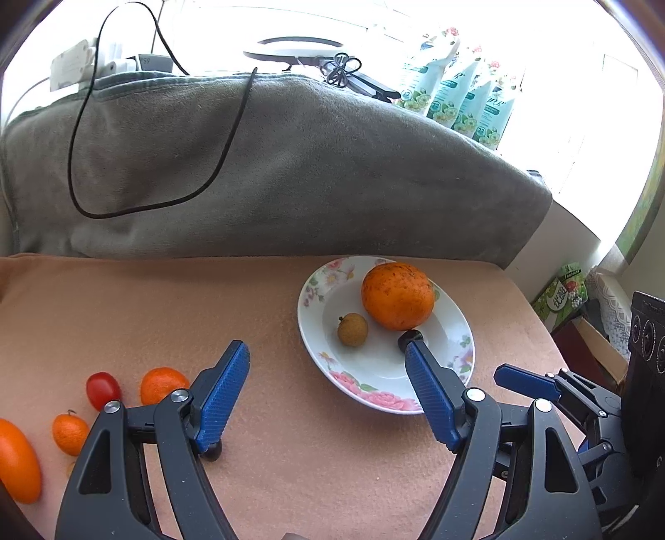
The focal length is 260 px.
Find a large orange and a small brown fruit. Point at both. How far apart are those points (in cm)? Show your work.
Large orange: at (398, 295), depth ≈ 21.2 cm
Small brown fruit: at (352, 330), depth ≈ 21.4 cm
Difference across the image ≈ 5.0 cm
Depth difference = 21.4 - 21.2 = 0.2 cm
Total distance = sqrt(difference across the image^2 + depth difference^2) = sqrt(5.0^2 + 0.2^2) = 5.0 cm
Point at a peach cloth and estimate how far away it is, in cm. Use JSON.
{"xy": [315, 464], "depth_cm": 14.6}
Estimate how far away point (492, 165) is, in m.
0.25
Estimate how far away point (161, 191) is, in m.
0.18
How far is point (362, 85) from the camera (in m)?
0.23
